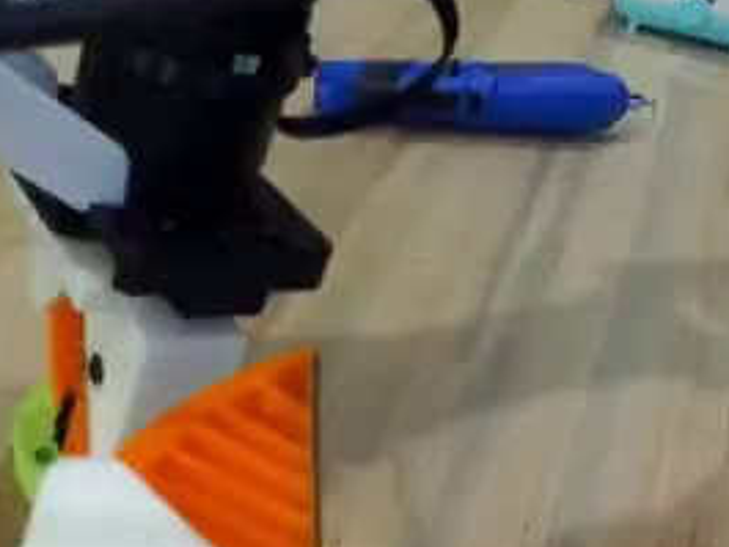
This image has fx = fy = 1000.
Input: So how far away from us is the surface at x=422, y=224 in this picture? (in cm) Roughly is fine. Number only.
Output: 56
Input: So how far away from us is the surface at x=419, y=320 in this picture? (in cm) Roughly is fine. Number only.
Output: 48
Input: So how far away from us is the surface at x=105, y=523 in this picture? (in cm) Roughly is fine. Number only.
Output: 13
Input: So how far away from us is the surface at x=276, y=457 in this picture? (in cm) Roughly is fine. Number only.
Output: 15
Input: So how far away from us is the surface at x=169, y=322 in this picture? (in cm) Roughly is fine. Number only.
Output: 27
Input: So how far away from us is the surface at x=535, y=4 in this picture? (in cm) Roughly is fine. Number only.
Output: 89
